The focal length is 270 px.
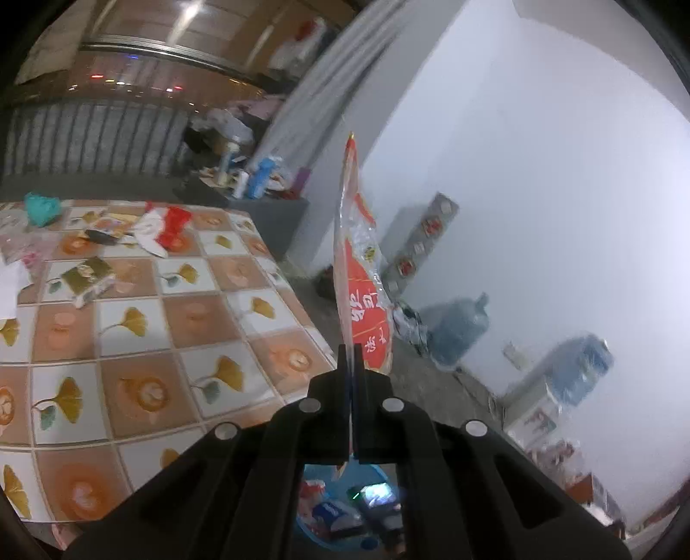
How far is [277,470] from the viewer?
50 millimetres

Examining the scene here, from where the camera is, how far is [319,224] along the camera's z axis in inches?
55.86

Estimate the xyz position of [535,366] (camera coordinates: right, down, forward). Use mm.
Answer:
(1142, 458, 1251)

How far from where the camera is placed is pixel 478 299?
137.2 cm

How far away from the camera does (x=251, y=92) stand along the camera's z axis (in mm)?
1684

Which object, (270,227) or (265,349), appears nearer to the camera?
(265,349)

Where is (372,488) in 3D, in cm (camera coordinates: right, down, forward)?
(5.0, 36.7, 38.9)

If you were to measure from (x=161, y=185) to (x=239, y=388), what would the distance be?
6.921 feet

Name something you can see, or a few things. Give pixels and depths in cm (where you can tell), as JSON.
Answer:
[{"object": "tiled table", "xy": [142, 345], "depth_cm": 23.4}, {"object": "gold box", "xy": [86, 276]}, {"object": "teal rag", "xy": [41, 209]}, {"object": "blue trash basket", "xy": [380, 474], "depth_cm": 51.1}]

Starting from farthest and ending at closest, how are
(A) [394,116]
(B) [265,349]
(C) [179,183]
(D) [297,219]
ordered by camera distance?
(C) [179,183] > (D) [297,219] > (A) [394,116] > (B) [265,349]

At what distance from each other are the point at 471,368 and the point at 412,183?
4.119 ft

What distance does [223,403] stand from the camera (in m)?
0.241

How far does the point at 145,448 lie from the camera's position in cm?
15.2

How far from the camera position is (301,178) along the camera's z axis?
1224 mm

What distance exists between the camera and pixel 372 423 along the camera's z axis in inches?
2.81

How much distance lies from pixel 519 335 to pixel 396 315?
0.772 metres

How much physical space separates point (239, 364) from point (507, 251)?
5.022 ft

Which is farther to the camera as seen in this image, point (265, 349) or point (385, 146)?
point (385, 146)
